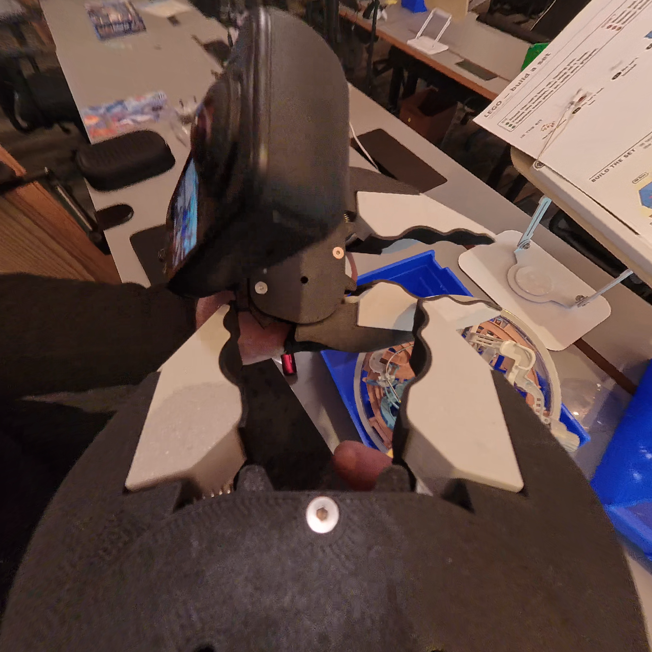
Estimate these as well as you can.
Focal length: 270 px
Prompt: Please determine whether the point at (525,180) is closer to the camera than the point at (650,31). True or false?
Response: False

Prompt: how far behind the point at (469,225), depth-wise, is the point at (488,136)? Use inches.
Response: 87.8 inches

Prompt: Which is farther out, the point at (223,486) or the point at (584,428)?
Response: The point at (584,428)

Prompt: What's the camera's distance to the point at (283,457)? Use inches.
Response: 13.3 inches

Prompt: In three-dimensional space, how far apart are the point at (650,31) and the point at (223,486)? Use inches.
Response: 23.8 inches

